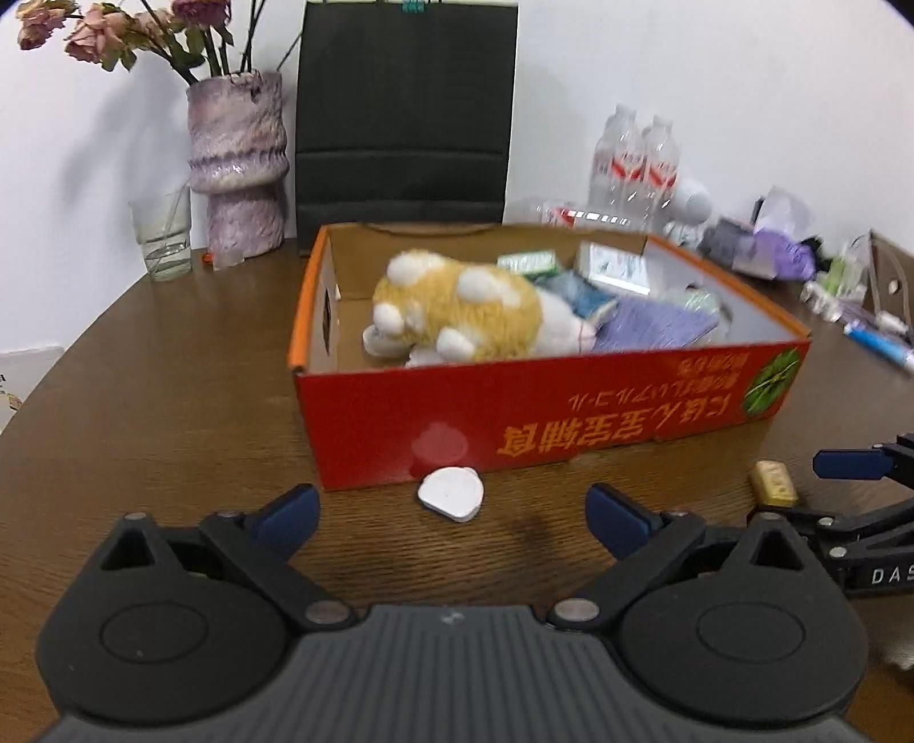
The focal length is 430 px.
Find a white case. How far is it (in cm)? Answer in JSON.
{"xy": [450, 493], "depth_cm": 19.1}
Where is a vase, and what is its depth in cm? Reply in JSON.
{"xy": [237, 166], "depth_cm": 41.4}
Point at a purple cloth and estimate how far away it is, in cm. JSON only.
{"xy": [657, 326], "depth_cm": 26.3}
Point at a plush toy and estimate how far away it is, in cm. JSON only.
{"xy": [457, 312], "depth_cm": 21.4}
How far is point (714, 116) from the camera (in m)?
0.55
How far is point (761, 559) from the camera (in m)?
0.07
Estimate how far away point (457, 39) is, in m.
0.38
